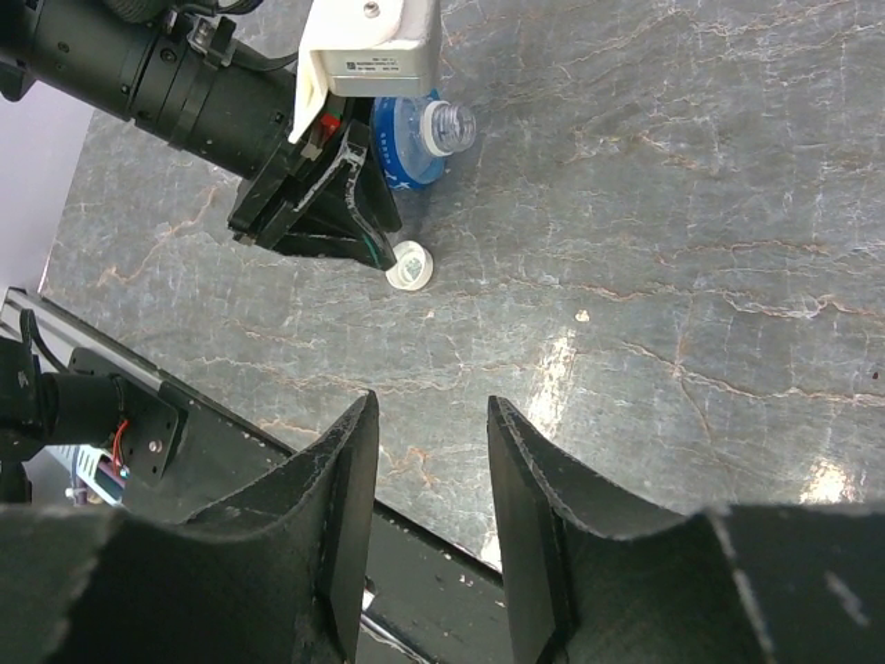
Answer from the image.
> What vertical direction in the picture is the round white cap at (412, 270) from the bottle, up or down?
down
> Moving 0.4 meters along the pointing direction, do the gripper's fingertips undershoot the bottle? Return a boolean.
False
> Which sideways direction should the gripper take to stay clear of the round white cap at (412, 270)?
right
